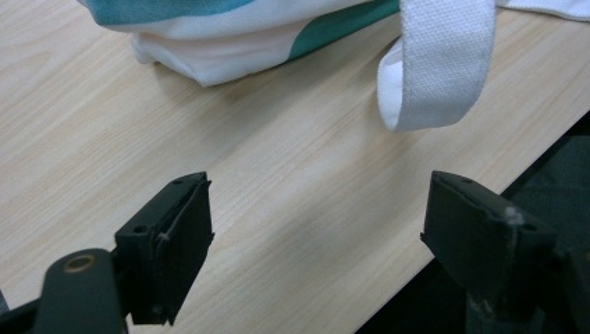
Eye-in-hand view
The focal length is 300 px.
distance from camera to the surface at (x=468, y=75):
85 millimeters.
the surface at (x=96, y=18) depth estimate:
121 millimeters.
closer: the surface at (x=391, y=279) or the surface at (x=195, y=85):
The surface at (x=391, y=279).
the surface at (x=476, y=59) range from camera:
82 millimeters.
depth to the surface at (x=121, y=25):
124 millimeters.
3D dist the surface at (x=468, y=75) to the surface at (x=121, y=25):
131 millimeters.
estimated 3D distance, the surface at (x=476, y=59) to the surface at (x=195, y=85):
147 millimeters.
